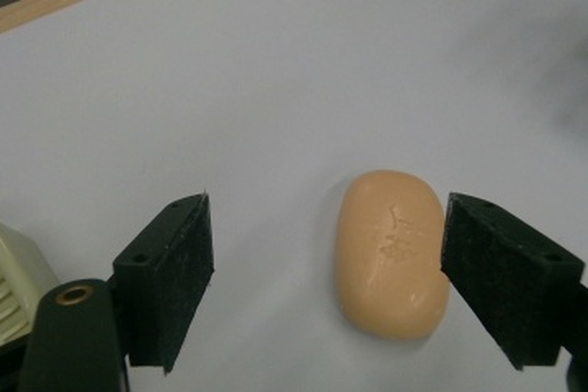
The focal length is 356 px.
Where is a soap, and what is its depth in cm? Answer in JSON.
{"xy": [391, 252], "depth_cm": 16.9}
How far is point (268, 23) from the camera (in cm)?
29.7
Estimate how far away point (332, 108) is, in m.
0.250
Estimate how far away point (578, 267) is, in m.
0.065
